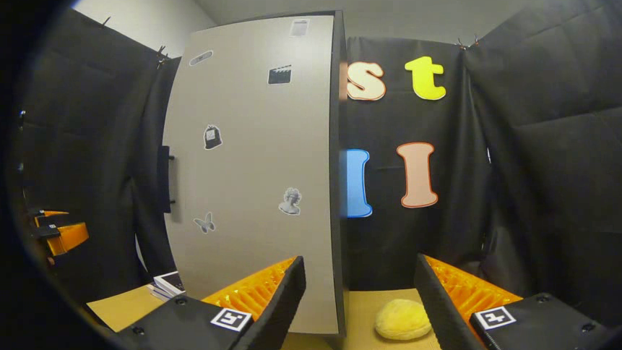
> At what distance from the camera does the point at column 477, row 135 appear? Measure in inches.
Looks like 31.8 inches.
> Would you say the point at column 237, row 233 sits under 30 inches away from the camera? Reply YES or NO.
YES
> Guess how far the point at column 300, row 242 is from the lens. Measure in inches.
It's roughly 15.4 inches from the lens.
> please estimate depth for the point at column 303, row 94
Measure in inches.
Approximately 15.3 inches.
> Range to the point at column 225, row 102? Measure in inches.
About 16.1 inches from the camera.
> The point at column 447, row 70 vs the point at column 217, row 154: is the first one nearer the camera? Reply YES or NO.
NO
